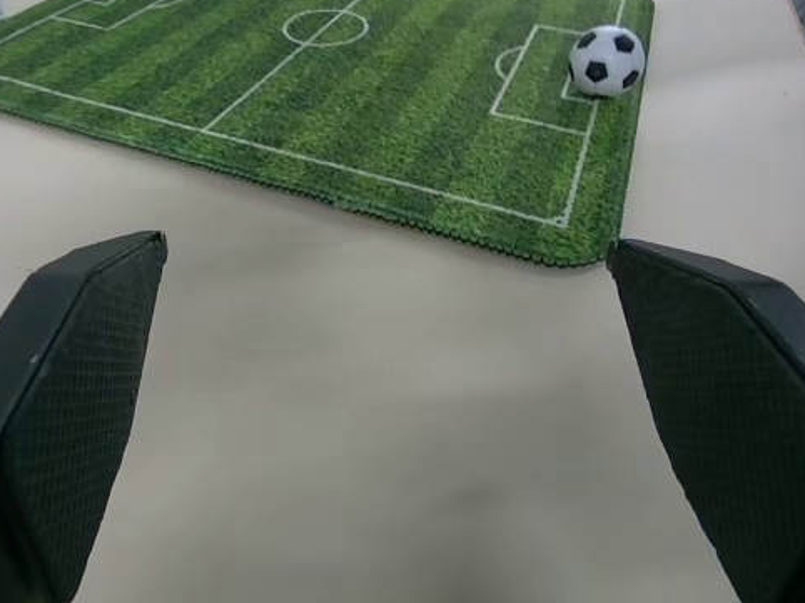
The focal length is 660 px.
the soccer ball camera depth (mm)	201
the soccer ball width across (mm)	23
